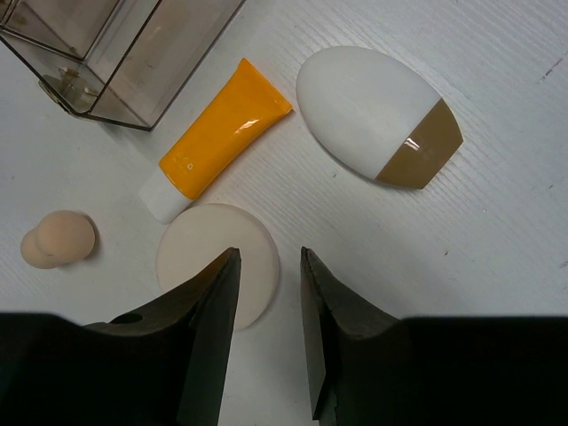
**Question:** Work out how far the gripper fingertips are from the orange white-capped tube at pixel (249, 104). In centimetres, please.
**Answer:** 11.1 cm

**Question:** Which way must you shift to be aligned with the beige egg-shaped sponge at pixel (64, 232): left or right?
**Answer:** left

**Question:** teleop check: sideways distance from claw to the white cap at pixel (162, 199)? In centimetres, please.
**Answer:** 7.5 cm left

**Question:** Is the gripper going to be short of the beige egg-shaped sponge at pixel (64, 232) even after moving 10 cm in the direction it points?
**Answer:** no

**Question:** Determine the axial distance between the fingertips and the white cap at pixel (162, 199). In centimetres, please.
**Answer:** 7.4 cm

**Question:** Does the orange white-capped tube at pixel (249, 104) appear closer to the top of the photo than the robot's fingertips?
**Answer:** yes

